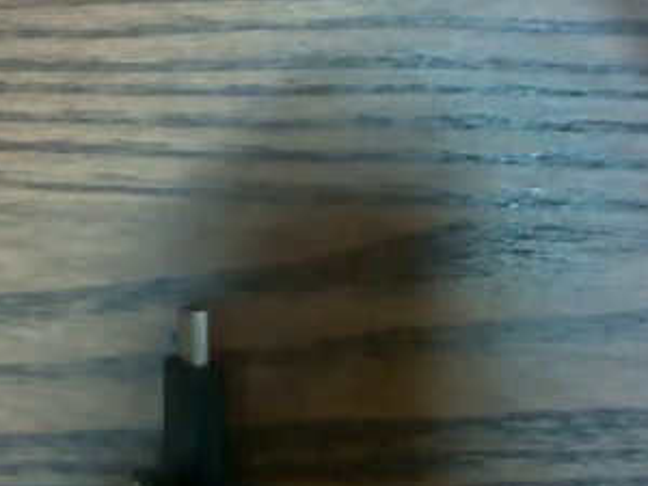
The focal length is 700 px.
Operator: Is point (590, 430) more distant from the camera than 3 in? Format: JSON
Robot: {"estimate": true}
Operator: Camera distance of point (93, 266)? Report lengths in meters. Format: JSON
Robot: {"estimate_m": 0.100}
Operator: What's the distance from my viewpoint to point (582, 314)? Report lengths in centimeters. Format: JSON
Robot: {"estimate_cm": 9.6}
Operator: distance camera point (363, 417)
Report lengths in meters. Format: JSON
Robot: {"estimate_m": 0.097}
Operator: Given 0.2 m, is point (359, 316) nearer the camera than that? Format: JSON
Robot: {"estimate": true}
